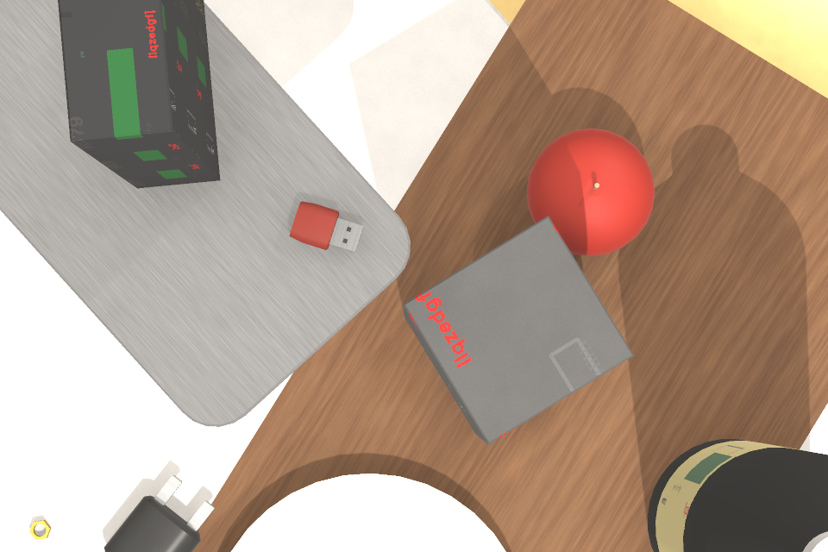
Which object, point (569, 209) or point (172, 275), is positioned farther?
point (569, 209)

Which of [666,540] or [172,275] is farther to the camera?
[666,540]

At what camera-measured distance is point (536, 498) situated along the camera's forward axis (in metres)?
1.16

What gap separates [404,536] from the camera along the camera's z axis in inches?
45.52

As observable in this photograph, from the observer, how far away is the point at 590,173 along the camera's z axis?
1.11 meters

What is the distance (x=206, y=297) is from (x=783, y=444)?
0.37 m

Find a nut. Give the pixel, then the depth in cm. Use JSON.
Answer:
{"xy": [35, 535], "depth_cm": 116.0}

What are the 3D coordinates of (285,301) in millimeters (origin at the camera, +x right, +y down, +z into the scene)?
(-56, 11, 949)

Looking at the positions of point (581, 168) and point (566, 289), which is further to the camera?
point (581, 168)

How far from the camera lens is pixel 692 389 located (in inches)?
45.95

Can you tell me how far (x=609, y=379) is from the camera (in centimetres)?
116.7

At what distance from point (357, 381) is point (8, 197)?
0.28 m

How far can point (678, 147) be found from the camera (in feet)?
3.85

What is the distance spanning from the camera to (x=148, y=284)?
0.95 meters

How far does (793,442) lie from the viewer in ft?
3.82

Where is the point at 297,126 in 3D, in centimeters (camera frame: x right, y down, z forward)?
(-5.1, -6.5, 95.2)

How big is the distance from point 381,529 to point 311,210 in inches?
10.65

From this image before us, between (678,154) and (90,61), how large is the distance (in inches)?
18.92
